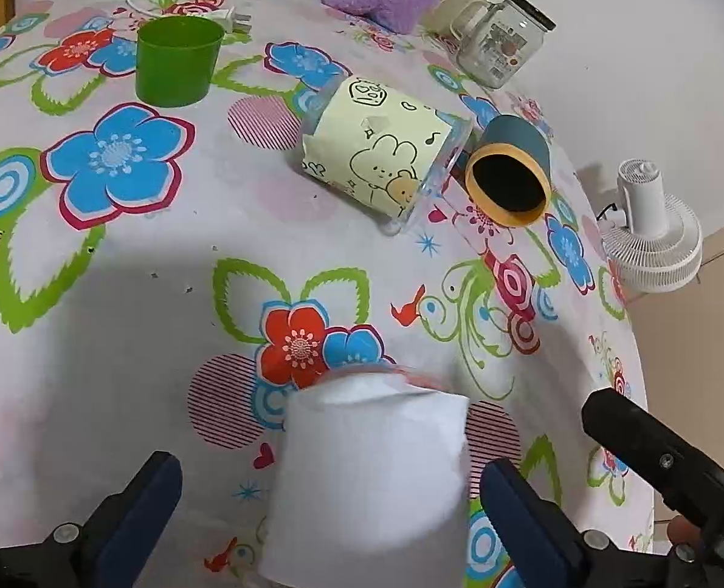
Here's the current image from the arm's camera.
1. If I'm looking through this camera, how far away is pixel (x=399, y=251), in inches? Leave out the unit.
8.3
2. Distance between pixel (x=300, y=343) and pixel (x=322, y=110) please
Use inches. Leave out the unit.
4.4
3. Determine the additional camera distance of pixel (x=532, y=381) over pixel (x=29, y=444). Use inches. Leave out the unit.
5.2
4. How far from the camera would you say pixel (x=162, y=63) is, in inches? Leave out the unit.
6.2
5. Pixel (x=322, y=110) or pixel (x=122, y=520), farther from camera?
pixel (x=322, y=110)
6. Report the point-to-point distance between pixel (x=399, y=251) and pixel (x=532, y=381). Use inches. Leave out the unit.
4.7
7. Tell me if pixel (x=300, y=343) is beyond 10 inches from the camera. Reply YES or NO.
NO.
